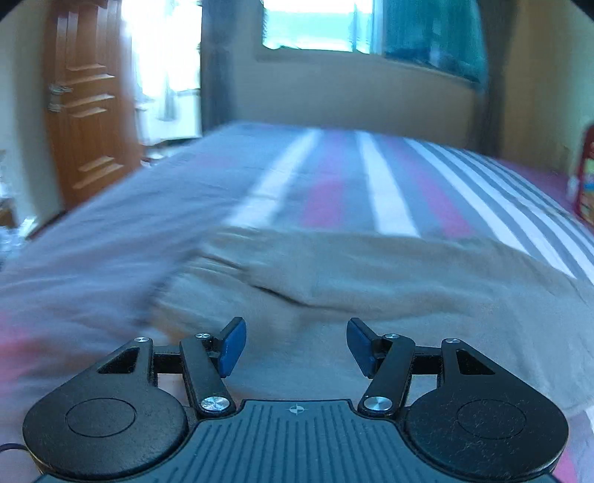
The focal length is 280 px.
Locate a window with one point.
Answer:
(315, 26)

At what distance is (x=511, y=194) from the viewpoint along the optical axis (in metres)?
0.543

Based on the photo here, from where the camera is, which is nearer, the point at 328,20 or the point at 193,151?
the point at 193,151

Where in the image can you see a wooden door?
(85,111)

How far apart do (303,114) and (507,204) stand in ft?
4.539

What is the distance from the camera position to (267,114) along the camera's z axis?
158.6 centimetres

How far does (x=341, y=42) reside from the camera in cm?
140.7

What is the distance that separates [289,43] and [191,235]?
177.5cm

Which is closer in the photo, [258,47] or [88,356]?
[88,356]

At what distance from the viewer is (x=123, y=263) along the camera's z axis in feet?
0.817

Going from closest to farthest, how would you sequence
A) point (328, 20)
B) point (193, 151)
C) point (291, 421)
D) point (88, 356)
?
1. point (291, 421)
2. point (88, 356)
3. point (193, 151)
4. point (328, 20)

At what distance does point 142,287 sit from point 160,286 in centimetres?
1.9

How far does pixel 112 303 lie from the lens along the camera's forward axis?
0.202 m

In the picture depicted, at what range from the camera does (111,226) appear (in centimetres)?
30.8

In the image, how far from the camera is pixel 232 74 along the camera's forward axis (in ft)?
4.839

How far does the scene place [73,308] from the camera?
0.186 meters

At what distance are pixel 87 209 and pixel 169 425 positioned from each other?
449mm

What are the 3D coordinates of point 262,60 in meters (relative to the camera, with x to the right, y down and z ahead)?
(-0.233, -1.209, 1.416)

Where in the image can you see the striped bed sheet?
[334,178]

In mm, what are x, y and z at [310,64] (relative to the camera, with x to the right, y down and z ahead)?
(65, -1153, 1408)
